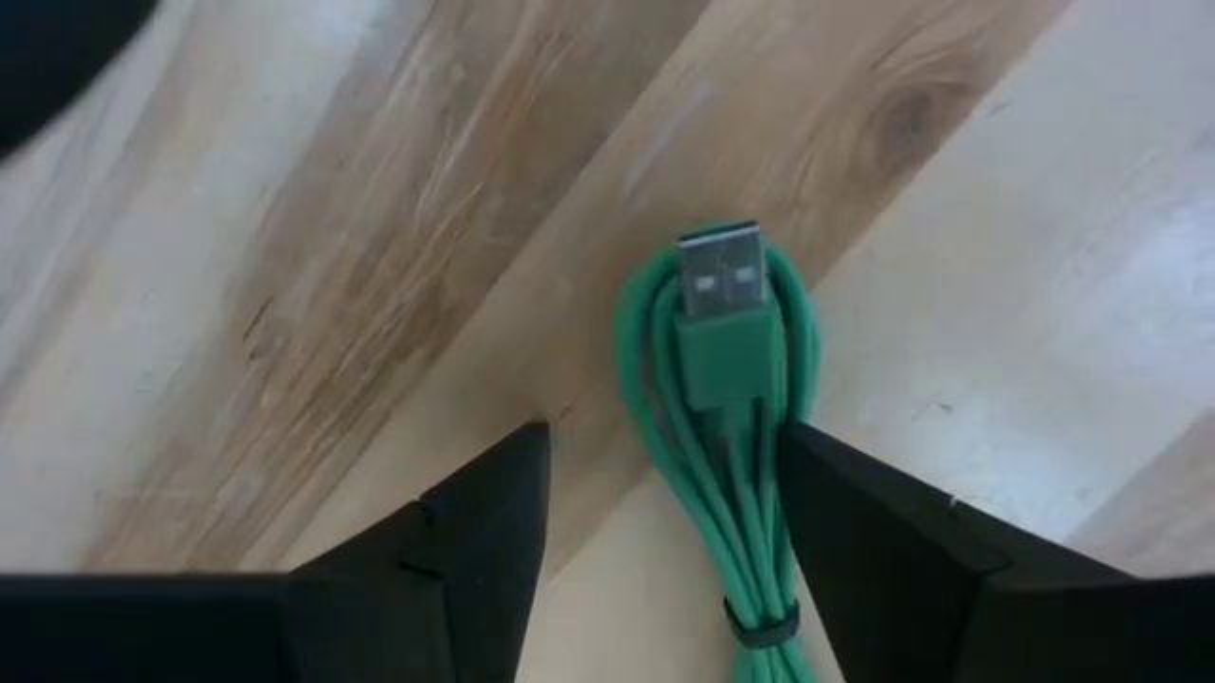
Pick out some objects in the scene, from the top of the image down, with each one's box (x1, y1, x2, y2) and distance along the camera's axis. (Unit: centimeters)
green usb cable: [615, 222, 820, 683]; 9.4 cm
black object: [723, 600, 799, 649]; 11.2 cm

